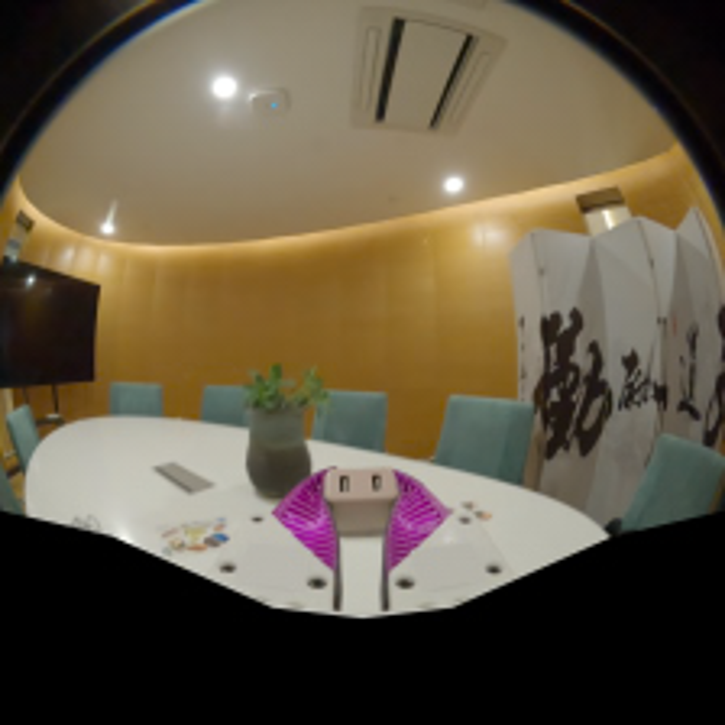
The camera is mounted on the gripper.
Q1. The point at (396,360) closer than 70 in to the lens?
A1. Nope

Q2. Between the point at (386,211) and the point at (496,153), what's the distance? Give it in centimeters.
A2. About 133 cm

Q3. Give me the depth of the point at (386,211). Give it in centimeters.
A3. About 256 cm

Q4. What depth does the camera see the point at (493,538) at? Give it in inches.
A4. About 19 in

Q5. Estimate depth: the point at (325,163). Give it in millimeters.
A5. About 1745 mm

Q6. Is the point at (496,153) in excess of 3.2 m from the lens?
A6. Nope

